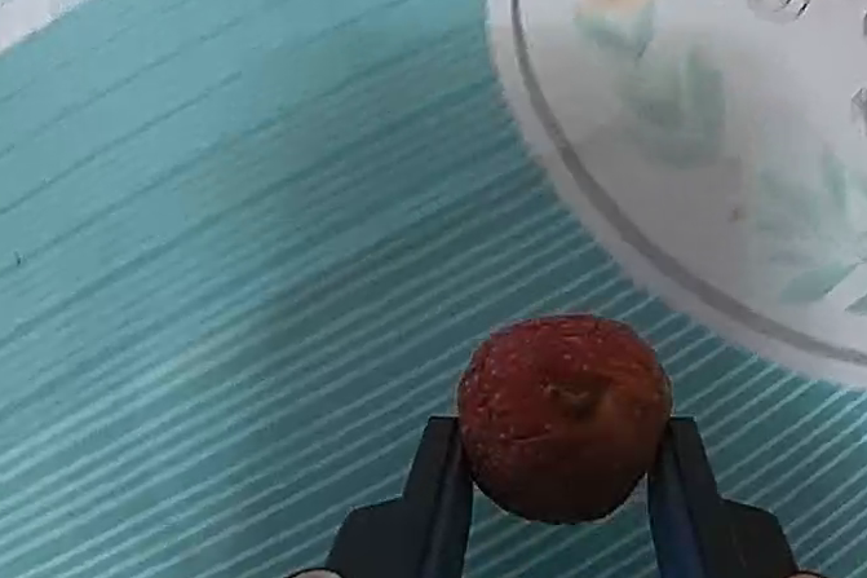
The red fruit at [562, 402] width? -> 1.1 inches
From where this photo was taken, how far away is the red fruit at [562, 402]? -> 4.2 inches
